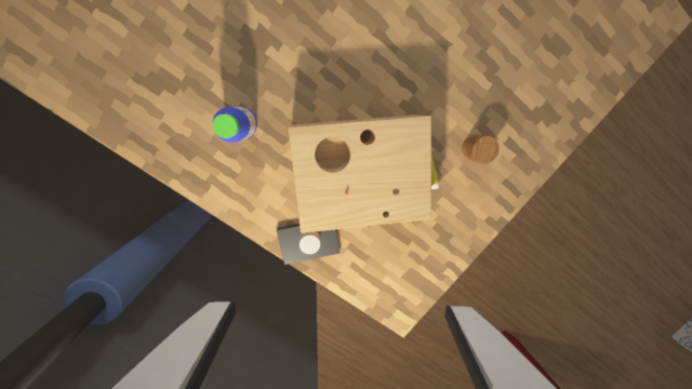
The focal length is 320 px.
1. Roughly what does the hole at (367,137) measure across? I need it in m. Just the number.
0.022
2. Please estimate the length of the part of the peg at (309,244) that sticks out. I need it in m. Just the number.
0.032
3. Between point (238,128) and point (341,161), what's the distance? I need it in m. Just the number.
0.157
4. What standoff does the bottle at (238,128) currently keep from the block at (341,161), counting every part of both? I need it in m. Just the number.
0.054
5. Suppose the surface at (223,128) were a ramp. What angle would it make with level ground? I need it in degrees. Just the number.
0
